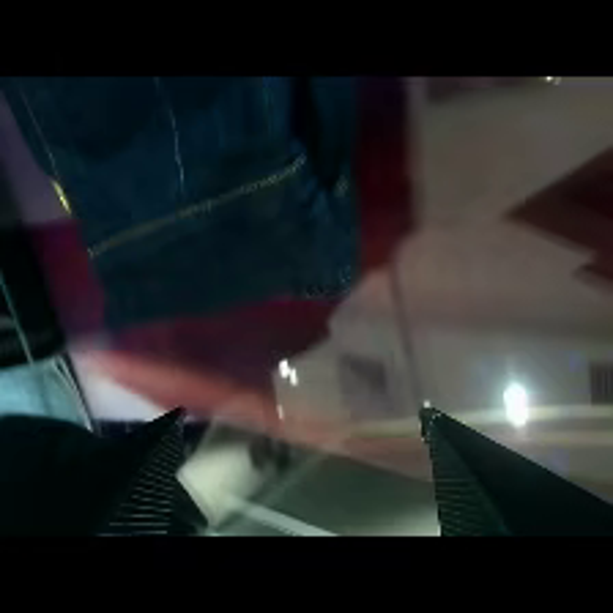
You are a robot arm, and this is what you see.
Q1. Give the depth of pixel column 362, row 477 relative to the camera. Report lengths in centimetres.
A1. 30.6 cm

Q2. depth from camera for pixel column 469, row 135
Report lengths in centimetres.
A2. 20.5 cm

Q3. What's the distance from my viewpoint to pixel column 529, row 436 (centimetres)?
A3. 23.4 cm

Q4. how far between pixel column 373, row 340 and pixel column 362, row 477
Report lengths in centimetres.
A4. 7.6 cm

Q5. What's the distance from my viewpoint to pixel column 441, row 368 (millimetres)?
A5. 248 mm

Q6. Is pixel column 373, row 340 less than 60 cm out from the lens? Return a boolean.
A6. true

